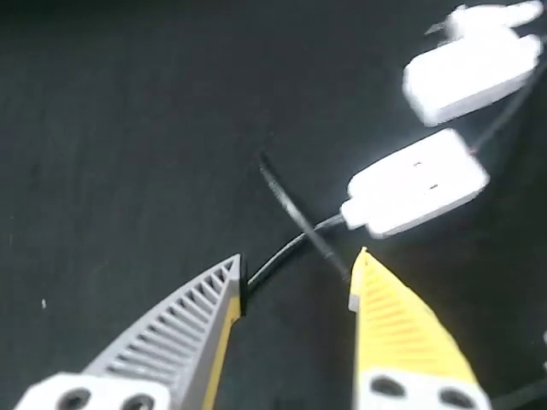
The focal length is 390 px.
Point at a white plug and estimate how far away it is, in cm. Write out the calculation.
Pixel: (430, 177)
Edge pixels: (343, 218), (473, 157)
Apparent size = sqrt((473 - 343)**2 + (218 - 157)**2) = 144 px
True size ~ 5.9 cm
Distance = focal length * true size / apparent size = 390 * 5.9 / 144 = 16.0 cm
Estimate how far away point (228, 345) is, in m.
0.169
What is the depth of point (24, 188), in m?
0.216
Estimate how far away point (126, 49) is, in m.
0.241
